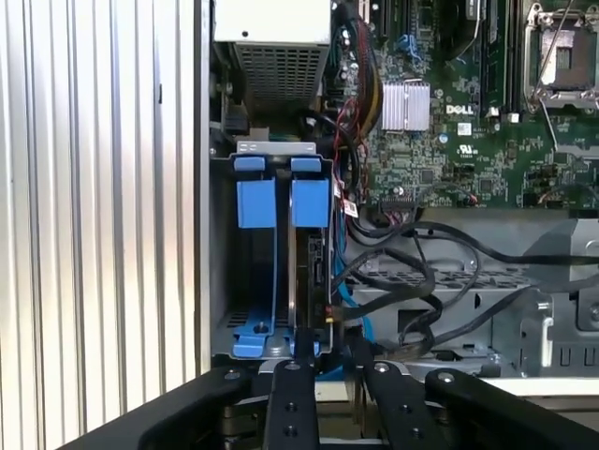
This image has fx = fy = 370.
What distance separates the loose connector at pixel (x=329, y=314) from the camera? Answer in inches.
8.4in
What's the range from the camera to pixel (x=51, y=288)? Answer in inches.
13.5in
Report the depth value at pixel (x=80, y=138). Answer in inches.
13.5in
Tell me the distance from the camera to the disk at pixel (x=314, y=271). Answer in inches.
8.6in
Is distance camera to pixel (x=536, y=300) smaller than 20in?
yes
